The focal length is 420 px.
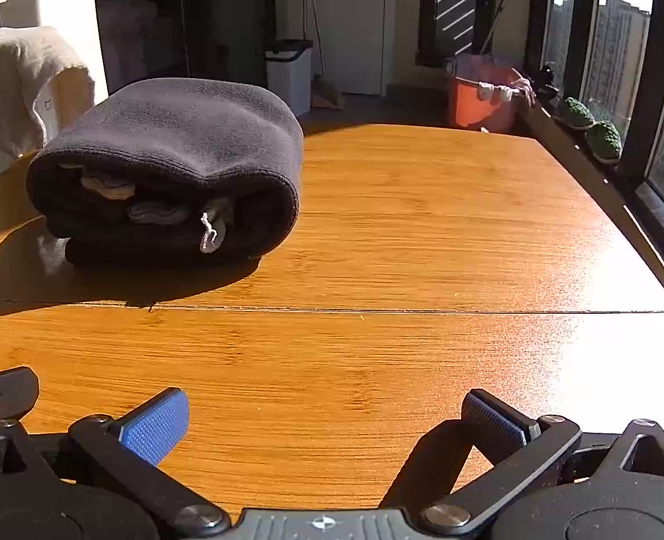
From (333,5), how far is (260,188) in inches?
94.97

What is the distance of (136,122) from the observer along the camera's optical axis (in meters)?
0.224

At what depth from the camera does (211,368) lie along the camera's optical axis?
170 millimetres

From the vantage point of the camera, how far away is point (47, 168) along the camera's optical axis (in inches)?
7.61

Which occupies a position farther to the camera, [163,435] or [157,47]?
[157,47]

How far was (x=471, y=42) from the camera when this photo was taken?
2.160 m

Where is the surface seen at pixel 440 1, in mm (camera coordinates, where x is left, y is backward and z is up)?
(-636, -2049, 1576)

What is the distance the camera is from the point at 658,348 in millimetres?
175

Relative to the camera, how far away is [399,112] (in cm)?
215.8

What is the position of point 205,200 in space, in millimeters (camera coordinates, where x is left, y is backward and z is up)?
(66, -211, 37)

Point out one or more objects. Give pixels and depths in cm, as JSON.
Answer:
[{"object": "short white drawstring", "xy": [209, 234], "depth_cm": 19.9}]

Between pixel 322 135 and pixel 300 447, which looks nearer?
pixel 300 447

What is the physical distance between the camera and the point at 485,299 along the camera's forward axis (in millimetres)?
206

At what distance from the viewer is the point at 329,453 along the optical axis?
0.461 ft

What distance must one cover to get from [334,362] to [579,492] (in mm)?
127

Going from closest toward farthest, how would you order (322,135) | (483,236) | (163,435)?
(163,435), (483,236), (322,135)

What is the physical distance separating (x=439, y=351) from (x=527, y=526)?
0.131 m

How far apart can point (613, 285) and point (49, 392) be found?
12.24 inches
